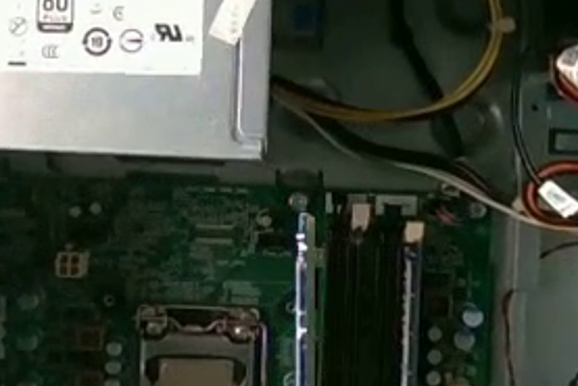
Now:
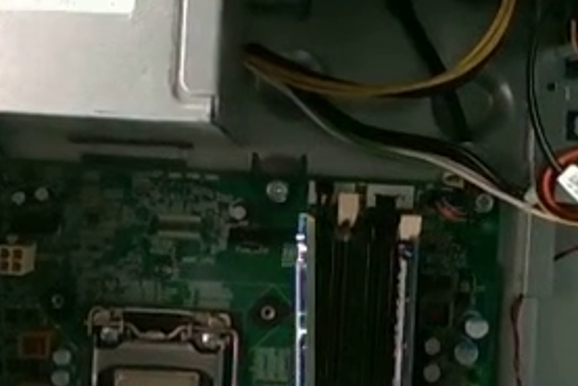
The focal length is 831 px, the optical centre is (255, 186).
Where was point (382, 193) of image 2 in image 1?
[390, 202]
